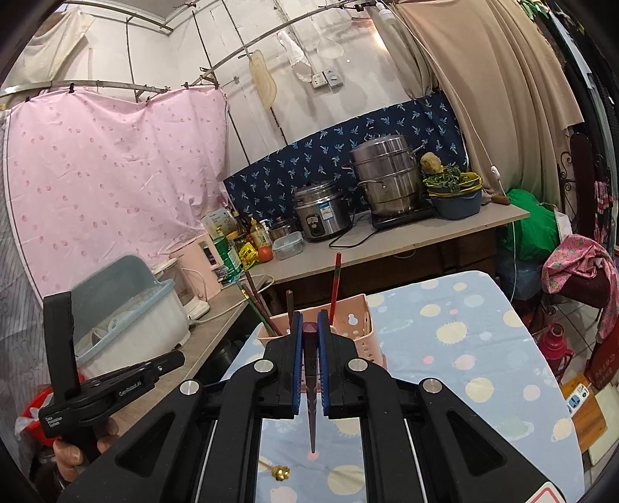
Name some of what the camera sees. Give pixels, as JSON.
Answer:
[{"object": "dark maroon chopstick", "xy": [310, 391]}]

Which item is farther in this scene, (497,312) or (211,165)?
(211,165)

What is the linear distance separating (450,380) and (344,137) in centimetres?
121.9

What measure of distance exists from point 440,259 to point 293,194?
731 millimetres

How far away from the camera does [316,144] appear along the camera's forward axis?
3.982 feet

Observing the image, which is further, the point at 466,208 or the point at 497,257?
the point at 497,257

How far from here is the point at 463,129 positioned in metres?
0.89

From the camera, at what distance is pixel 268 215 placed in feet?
4.91

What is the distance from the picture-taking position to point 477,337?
0.34m

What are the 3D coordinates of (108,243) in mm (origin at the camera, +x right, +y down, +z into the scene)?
(-739, -60, 639)

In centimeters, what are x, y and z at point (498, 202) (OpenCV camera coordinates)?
(78.3, -24.2, 75.3)

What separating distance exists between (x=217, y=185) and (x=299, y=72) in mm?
813

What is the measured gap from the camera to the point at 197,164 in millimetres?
1168

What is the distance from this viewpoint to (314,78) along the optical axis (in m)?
1.10

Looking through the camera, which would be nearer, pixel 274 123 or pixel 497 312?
pixel 497 312

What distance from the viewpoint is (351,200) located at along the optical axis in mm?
1342

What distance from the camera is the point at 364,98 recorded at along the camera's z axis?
1145 millimetres

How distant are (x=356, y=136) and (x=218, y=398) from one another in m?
1.32
